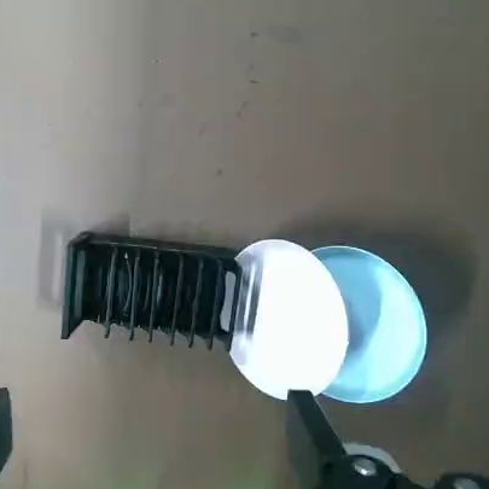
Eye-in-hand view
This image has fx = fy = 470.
Input: What lateral correction lines the TCP up with the drying rack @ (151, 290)? Reply in plain English.
Output: Compared with the fingertips, the drying rack sits off to the side by 1.0 inches left.
Input: Suppose you drive the end effector forward by 20 inches. Would you still come up short of the drying rack? True or false?
Output: False
